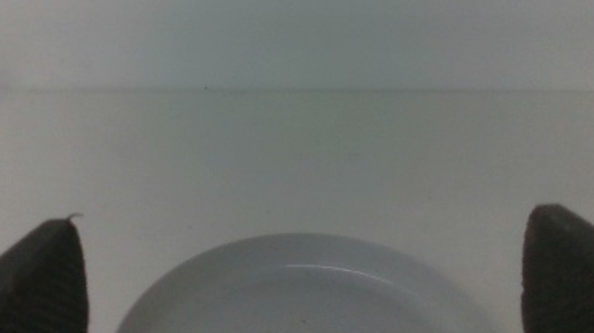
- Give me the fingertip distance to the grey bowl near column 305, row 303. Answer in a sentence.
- The Euclidean distance from the gripper fingertips to the grey bowl near column 305, row 303 is 282mm.
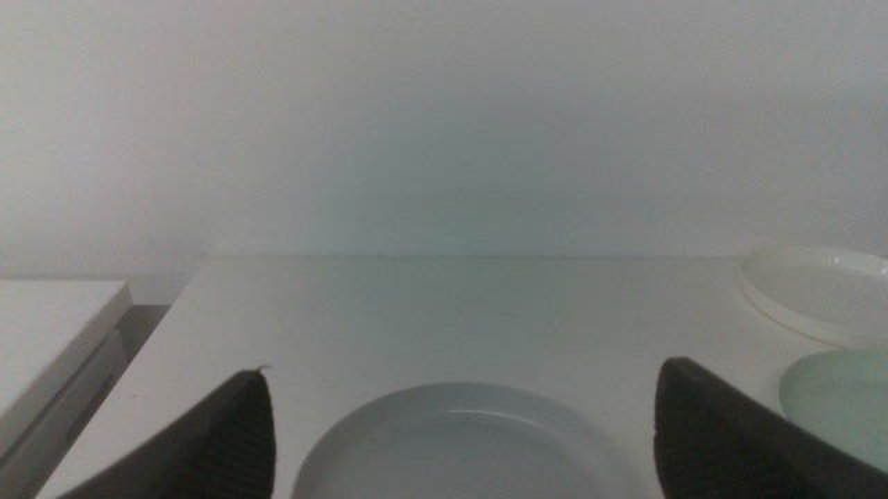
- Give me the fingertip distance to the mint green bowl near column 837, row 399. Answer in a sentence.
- The Euclidean distance from the gripper fingertips to the mint green bowl near column 837, row 399 is 416mm.
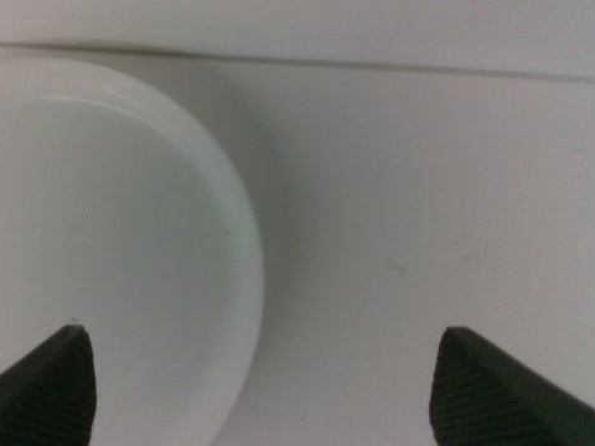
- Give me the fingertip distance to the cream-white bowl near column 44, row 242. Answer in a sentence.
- The Euclidean distance from the gripper fingertips to the cream-white bowl near column 44, row 242 is 160mm.
